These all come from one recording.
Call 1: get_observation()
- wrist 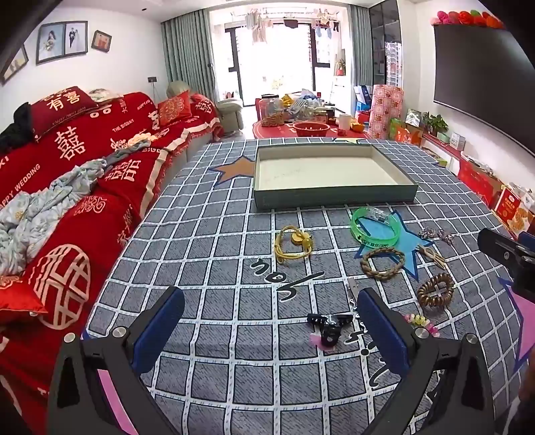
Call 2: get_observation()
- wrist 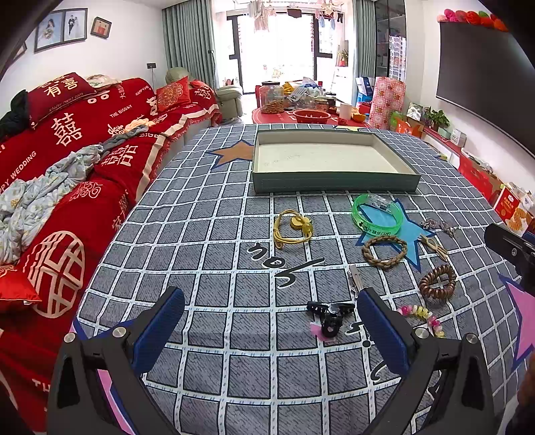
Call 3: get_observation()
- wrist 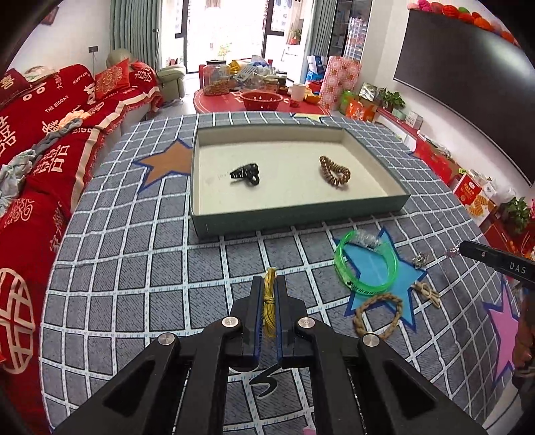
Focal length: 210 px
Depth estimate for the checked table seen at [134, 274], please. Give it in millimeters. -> 172 millimetres from the camera.
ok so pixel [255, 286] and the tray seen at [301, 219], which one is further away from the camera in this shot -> The tray seen at [301, 219] is the farther one.
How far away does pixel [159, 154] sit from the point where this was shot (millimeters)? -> Pixel [159, 154] sits about 310 millimetres away.
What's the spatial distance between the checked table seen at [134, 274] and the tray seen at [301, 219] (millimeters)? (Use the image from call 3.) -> roughly 188 millimetres
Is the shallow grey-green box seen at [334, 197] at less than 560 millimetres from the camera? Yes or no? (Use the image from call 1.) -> Yes
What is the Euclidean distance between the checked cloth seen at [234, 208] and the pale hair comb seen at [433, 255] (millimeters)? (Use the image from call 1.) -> Straight line: 314 millimetres.
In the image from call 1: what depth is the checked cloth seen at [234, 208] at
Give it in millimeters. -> It's about 334 millimetres away.
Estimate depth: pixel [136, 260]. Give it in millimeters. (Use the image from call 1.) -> Close to 259 millimetres.
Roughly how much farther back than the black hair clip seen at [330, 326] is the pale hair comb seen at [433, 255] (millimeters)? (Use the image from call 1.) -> Roughly 58 millimetres farther from the camera.
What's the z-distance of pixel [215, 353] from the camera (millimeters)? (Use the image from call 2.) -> I'd estimate 148 millimetres.
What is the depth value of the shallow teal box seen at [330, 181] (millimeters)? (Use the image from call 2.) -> I'd say 295 millimetres.
